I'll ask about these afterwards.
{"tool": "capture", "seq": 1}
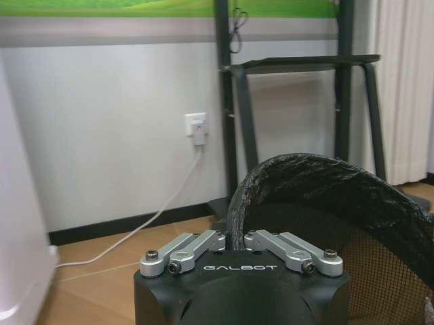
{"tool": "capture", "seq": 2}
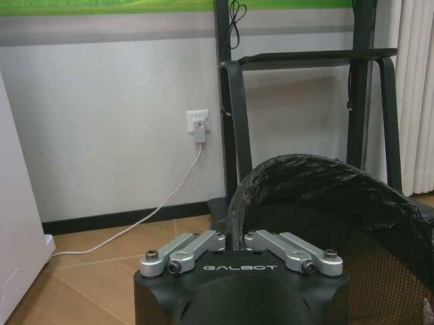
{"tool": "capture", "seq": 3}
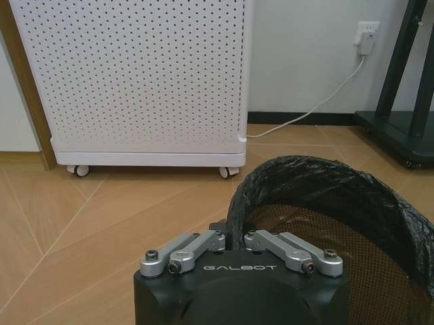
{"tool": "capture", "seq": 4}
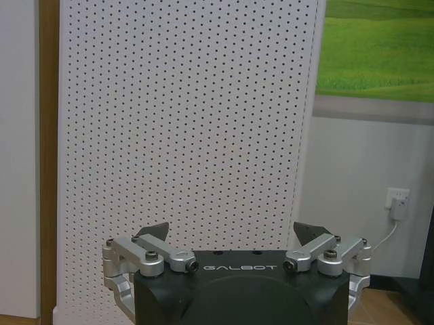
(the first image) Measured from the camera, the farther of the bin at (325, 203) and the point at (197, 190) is the point at (197, 190).
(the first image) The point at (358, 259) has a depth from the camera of 281 mm.
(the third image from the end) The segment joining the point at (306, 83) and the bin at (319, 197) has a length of 881 mm.
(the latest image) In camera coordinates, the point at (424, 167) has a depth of 1027 mm.
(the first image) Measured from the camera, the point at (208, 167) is 1090 mm away.
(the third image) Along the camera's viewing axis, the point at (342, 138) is 1114 mm out.
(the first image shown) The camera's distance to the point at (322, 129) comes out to 1216 mm.
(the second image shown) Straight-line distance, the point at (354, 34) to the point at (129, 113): 866 mm.
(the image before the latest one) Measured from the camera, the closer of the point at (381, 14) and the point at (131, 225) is the point at (131, 225).
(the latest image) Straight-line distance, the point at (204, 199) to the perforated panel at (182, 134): 145 mm.
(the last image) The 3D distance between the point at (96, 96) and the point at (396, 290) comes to 1303 mm.
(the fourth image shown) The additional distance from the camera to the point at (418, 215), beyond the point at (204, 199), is 482 mm.
